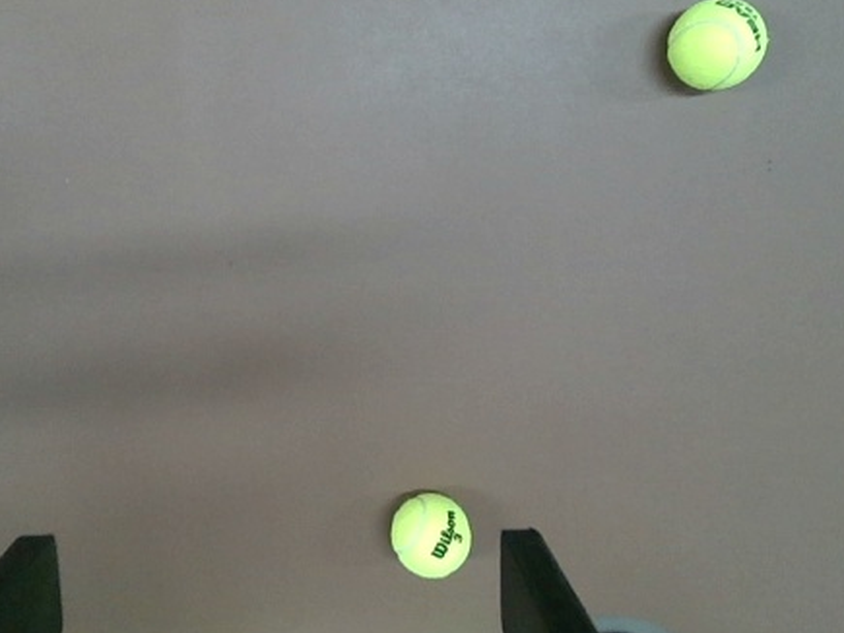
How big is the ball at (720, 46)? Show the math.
Real size ≈ 6.4 cm
Edge pixels: (684, 11), (748, 74)
Apparent size = √((748 - 684)² + (74 - 11)²) = 90 px
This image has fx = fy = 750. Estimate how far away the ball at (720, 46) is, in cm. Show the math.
Depth = focal length × real size / apparent size = 750 × 6.4 / 90 = 53.3 cm
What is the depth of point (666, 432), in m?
0.652
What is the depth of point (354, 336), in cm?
64.4
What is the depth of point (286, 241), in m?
0.630
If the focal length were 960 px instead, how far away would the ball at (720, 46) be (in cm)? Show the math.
Depth = focal length × real size / apparent size = 960 × 6.4 / 90 = 68.3 cm
